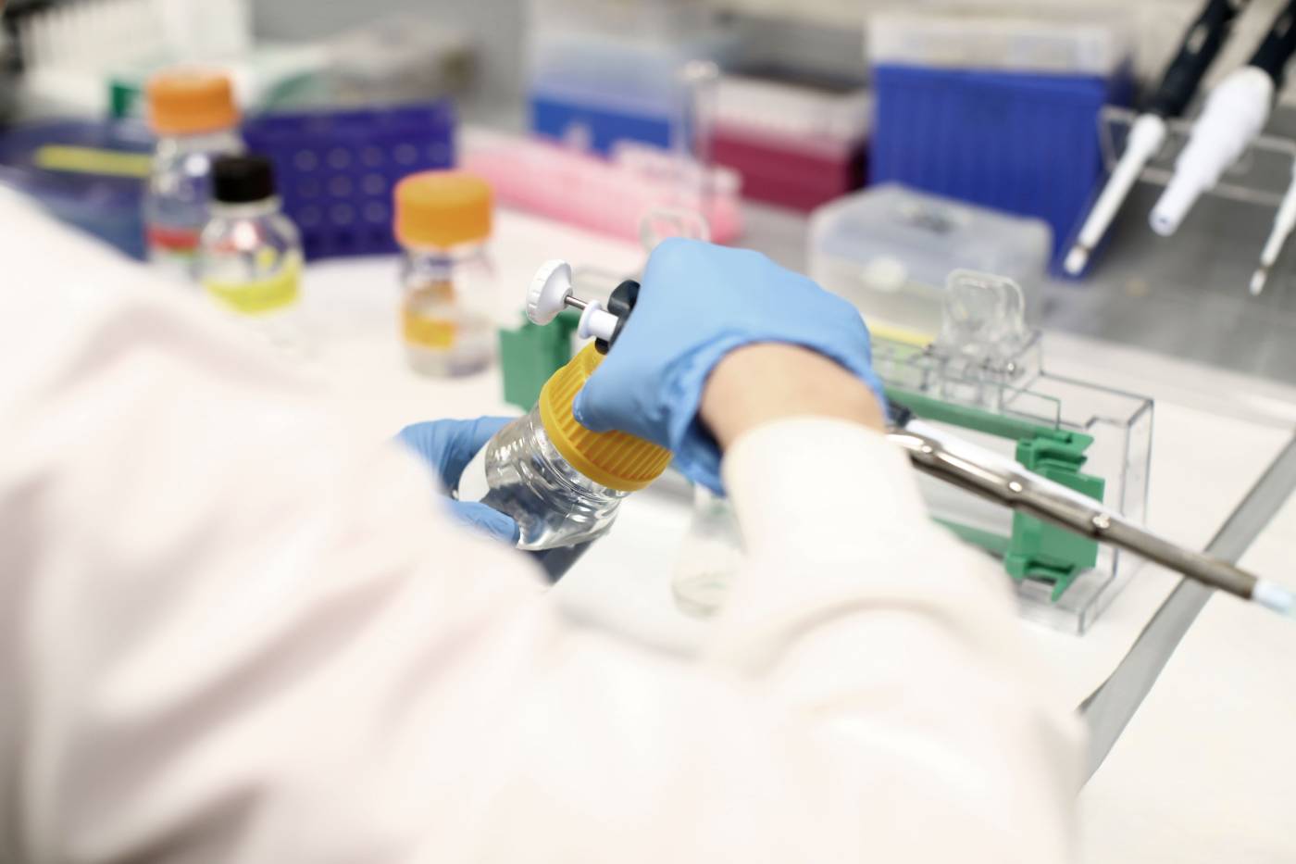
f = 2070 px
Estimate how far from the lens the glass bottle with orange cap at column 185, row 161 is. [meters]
1.202 m

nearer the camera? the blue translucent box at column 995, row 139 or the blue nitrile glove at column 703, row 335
the blue nitrile glove

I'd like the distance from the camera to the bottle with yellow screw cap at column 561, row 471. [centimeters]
74.9 cm

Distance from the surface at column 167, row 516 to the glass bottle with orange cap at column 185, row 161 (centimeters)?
69.8 cm

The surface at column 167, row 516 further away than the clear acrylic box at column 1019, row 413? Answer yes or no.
no

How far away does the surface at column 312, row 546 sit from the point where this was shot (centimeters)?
55.3 cm

